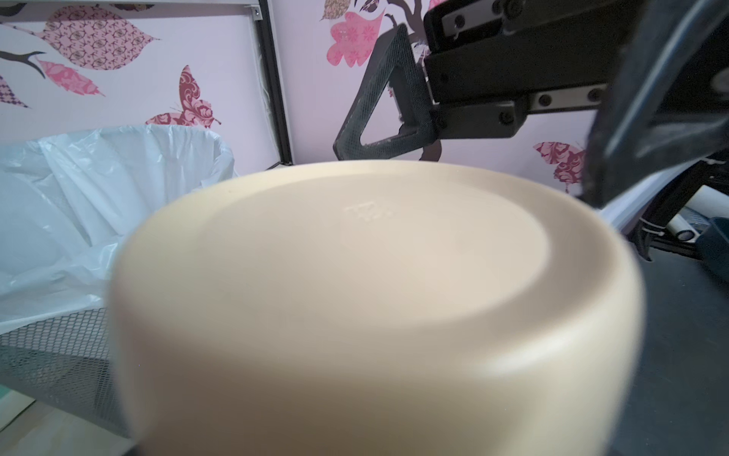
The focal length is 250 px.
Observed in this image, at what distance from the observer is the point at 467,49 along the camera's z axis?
0.127m

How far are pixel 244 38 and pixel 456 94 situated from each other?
796 mm

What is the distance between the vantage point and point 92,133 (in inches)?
12.07

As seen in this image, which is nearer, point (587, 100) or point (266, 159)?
point (587, 100)

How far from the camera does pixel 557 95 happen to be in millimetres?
119

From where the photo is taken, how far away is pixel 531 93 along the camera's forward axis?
0.125 metres

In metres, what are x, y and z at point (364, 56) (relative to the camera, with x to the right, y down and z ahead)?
(-0.008, -0.400, 0.663)

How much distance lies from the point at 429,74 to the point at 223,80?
28.98 inches

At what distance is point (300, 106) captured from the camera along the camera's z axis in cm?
82.1

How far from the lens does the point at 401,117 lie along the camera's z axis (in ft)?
0.497

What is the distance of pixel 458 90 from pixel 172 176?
0.364 m

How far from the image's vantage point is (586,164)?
0.062 m

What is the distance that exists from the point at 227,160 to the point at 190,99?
20.24 inches

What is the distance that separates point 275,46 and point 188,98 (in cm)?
29.3

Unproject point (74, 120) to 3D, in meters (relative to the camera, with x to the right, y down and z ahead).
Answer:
(-0.521, -0.164, 0.448)

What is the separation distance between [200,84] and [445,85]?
0.714 meters

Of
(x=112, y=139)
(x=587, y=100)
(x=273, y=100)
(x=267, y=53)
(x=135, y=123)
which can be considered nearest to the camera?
(x=587, y=100)

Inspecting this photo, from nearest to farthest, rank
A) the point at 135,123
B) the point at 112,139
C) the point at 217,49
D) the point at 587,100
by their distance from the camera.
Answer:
the point at 587,100 < the point at 112,139 < the point at 135,123 < the point at 217,49

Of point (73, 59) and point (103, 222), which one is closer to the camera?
point (103, 222)

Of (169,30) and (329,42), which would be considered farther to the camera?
(329,42)

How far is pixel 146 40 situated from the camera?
51.3 centimetres

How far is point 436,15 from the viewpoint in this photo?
0.132 m

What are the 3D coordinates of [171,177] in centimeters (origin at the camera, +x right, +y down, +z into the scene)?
(-26.0, -5.2, 33.5)
